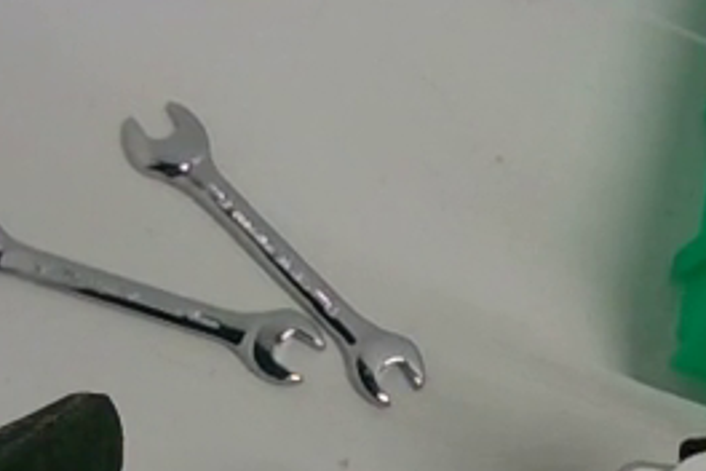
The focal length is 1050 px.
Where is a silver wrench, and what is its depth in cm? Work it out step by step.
Pixel: (180, 159)
Edge pixels: (164, 140), (391, 367)
Size in pixels = √((391 - 164)² + (367 - 140)²) = 321 px
True size ≈ 12.8 cm
Depth = focal length · true size / size in pixels = 1050 · 12.8 / 321 = 41.9 cm
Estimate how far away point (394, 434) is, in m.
0.408
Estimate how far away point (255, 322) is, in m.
0.404
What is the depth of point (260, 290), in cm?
41.1
